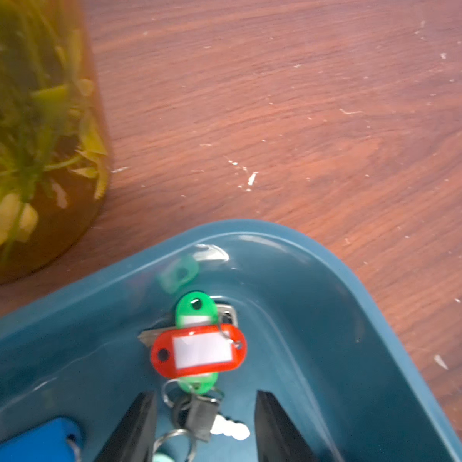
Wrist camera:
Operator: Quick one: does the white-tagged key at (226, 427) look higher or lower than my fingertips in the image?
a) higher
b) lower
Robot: b) lower
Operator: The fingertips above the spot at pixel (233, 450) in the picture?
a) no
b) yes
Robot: b) yes
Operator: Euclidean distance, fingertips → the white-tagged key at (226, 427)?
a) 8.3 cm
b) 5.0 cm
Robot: b) 5.0 cm
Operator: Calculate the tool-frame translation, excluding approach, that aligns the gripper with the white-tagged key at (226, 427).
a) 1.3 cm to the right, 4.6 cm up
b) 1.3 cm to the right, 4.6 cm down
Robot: b) 1.3 cm to the right, 4.6 cm down
